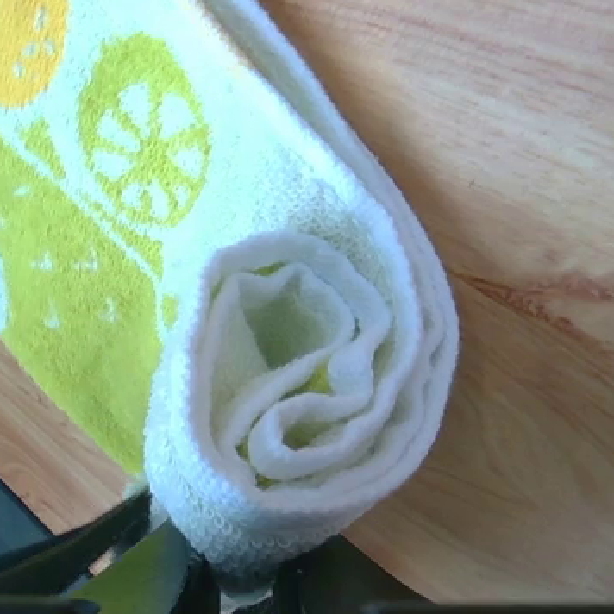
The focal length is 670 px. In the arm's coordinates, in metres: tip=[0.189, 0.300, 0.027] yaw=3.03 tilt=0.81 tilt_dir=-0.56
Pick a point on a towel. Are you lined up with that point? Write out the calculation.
Towel: pixel (150, 199)
Going straight down, the gripper lands at: (292, 455)
Gap right in the picture ~ -0.028 m
Gap up in the picture ~ 0.058 m
Picture right, in the arm's axes = (cos(yaw), sin(yaw)) = (cos(3.03), sin(3.03)) = (-0.994, 0.111)
Picture up, in the arm's axes = (-sin(yaw), cos(yaw)) = (-0.111, -0.994)
Move = gap right * picture right + gap up * picture up = -0.028 * (-0.994, 0.111) + 0.058 * (-0.111, -0.994) = (0.021, -0.061) m
New position = tip + move = (0.189, 0.300) + (0.021, -0.061) = (0.210, 0.239) m
Length of the move = sqrt(0.021**2 + (-0.061)**2) = 0.065 m
Lined up (within 0.02 m)? 0.065 >= 0.02, so no
